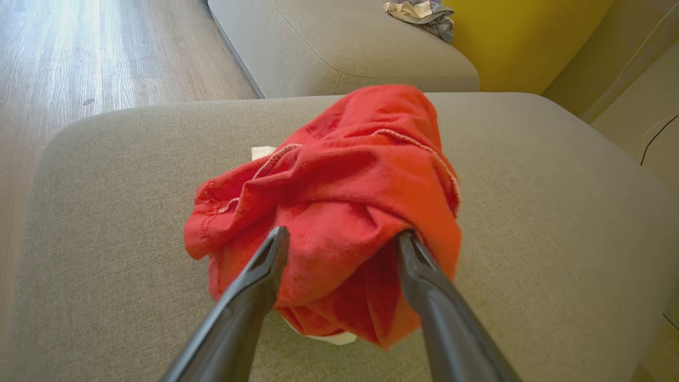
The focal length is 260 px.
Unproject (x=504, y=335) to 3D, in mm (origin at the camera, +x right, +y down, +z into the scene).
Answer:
(140, 122, 218)

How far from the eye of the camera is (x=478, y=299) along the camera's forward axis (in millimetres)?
233

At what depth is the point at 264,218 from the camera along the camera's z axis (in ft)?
0.458

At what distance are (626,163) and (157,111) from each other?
33.12 inches

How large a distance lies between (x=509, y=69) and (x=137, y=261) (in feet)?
3.032

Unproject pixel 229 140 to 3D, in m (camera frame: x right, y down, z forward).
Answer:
(-0.124, -0.057, 0.300)

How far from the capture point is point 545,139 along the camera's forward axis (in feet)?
1.588

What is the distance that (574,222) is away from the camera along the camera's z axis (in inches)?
13.42

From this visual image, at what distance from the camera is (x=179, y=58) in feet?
3.300

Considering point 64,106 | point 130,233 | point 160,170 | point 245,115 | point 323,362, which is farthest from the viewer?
point 64,106

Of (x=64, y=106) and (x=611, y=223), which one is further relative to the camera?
(x=64, y=106)

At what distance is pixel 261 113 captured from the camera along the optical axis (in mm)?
344

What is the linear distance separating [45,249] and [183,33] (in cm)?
128.6

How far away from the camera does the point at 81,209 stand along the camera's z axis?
220mm

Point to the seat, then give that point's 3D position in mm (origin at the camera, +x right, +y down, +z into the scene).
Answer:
(530, 185), at (272, -6, 368)

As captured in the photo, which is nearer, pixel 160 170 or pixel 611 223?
pixel 160 170

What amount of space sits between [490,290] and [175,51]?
4.250 feet

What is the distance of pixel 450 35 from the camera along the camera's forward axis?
0.751 metres
